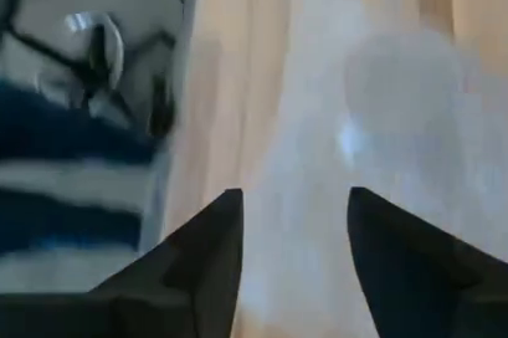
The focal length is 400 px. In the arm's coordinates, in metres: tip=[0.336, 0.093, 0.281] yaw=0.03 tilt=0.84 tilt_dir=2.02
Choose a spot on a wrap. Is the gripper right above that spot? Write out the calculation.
Wrap: pixel (462, 150)
Where the gripper would land: (405, 276)
Offset right in the picture ≈ 0.063 m
Offset up in the picture ≈ 0.106 m
Picture right, in the arm's axes = (cos(yaw), sin(yaw)) = (cos(0.03), sin(0.03)) = (1.000, 0.030)
Picture up, in the arm's axes = (-sin(yaw), cos(yaw)) = (-0.030, 1.000)
Move = offset right × picture right + offset up × picture up = 0.063 × (1.000, 0.030) + 0.106 × (-0.030, 1.000) = (0.060, 0.108) m
New position = tip + move = (0.336, 0.093) + (0.060, 0.108) = (0.396, 0.201) m
Length of the move = √(0.060² + 0.108²) = 0.124 m
Lined up (within 0.02 m)? 0.124 ≥ 0.02, so no
